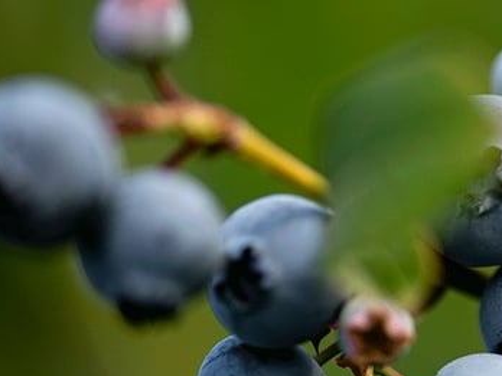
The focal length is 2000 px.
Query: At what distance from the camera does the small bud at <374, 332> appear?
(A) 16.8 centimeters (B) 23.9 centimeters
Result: A
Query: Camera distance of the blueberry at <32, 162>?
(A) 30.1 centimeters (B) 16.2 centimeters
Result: B
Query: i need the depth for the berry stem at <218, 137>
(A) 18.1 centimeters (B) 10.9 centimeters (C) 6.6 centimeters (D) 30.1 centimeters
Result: A
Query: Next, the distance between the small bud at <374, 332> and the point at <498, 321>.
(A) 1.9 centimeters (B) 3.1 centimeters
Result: A
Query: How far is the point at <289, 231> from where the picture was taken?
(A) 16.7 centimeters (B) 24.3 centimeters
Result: A
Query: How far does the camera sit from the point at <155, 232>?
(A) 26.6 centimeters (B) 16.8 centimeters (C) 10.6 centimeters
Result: B
